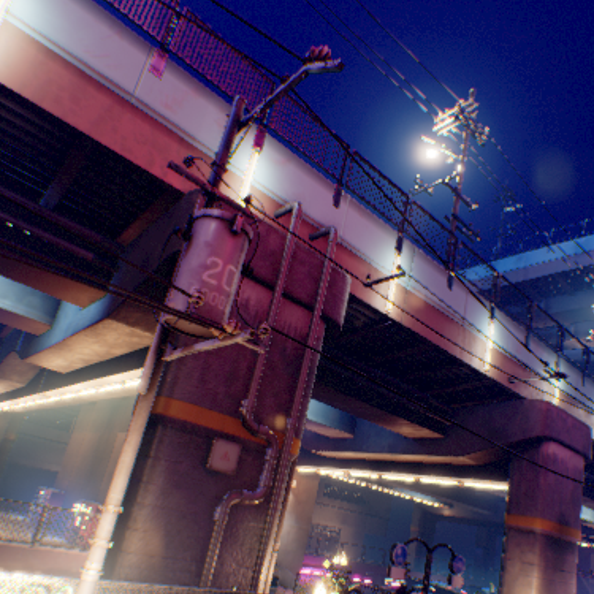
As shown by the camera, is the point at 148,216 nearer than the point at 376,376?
Yes

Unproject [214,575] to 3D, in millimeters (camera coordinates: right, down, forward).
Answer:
(-1518, 5172, 8884)

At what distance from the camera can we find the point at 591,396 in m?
21.4

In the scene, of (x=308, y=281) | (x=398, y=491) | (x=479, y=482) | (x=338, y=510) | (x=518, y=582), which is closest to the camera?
(x=308, y=281)

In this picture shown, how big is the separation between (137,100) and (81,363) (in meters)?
10.1

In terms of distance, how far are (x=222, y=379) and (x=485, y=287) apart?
36.8m

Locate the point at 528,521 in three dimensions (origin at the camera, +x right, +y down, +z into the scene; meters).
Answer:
(8.12, 7.88, 16.22)

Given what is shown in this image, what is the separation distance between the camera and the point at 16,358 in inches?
919

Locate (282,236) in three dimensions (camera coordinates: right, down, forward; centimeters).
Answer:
(-26, -122, 1137)

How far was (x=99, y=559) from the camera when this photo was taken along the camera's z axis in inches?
247

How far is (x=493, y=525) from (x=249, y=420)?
1986 inches

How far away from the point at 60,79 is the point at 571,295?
39.2 meters

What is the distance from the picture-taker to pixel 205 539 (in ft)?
29.3

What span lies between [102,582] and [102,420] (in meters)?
26.9

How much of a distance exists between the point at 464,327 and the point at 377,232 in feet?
15.3

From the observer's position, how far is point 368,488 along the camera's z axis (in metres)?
66.6

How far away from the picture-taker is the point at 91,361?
17160mm

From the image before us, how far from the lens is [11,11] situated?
387 inches

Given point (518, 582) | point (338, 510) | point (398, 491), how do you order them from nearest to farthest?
1. point (518, 582)
2. point (398, 491)
3. point (338, 510)

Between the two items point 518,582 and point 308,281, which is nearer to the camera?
point 308,281

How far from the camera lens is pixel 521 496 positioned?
1680cm

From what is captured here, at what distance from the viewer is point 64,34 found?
10.3 metres

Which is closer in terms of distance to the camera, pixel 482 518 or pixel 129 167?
pixel 129 167
